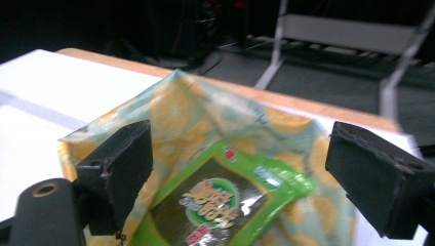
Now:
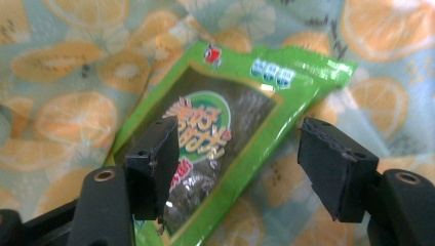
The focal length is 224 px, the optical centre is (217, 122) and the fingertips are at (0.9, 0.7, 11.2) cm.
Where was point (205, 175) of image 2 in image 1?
[218, 238]
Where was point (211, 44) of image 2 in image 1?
[230, 145]
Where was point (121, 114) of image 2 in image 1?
[160, 181]
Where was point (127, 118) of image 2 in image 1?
[163, 183]
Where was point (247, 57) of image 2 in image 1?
[253, 162]
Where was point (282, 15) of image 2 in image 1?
[277, 143]
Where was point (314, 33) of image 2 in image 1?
[294, 156]
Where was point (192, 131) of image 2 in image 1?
[210, 205]
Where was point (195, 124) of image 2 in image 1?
[213, 201]
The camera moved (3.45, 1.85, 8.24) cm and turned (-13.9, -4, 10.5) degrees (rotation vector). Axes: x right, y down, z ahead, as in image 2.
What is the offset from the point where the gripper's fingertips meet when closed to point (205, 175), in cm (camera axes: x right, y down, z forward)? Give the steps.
Same point in image 1: (218, 238)
Lens distortion: small
With the camera's turn undone = (218, 238) rotated by (13.9, 4, -10.5) degrees = (248, 173)
Shift in x = 248 - 205 = 43 px
Pixels from centre = 248 - 217 = 31 px
Depth = (focal length × move right - pixels from centre × move ahead) / shift = (224 × 3.45 - 31 × 8.24) / 43 = (772.8 - 255.44) / 43 = 517.36 / 43 = 12.0 cm
Right of the camera = (x - centre x) × depth / focal length = (205 - 217) × 12.0 / 224 = -0.6 cm
Down from the camera = (y - centre y) × depth / focal length = (175 - 122) × 12.0 / 224 = 2.8 cm
From the fingertips = (right, down, depth) - fingertips = (-0.6, 2.8, 12.0) - (0.9, 0.7, 11.2) = (-1.5, 2.1, 0.8) cm
Between the fingers? no
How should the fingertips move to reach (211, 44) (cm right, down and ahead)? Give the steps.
Same point in image 1: (230, 145)
Lens distortion: small
With the camera's turn undone = (230, 145) rotated by (13.9, 4, -10.5) degrees = (245, 86)
Shift in y = 86 - 44 = 42 px
Pixels from centre = 86 - 122 = -36 px
Depth = (focal length × move down - pixels from centre × move ahead) / shift = (224 × 1.85 - (-36) × 8.24) / 42 = (414.4 - (-296.64)) / 42 = 711.04 / 42 = 16.9 cm
Right of the camera = (x - centre x) × depth / focal length = (211 - 217) × 16.9 / 224 = -0.5 cm
Down from the camera = (y - centre y) × depth / focal length = (44 - 122) × 16.9 / 224 = -5.9 cm
From the fingertips = (right, down, depth) - fingertips = (-0.5, -5.9, 16.9) - (0.9, 0.7, 11.2) = (-1.4, -6.6, 5.7) cm
Between the fingers? no
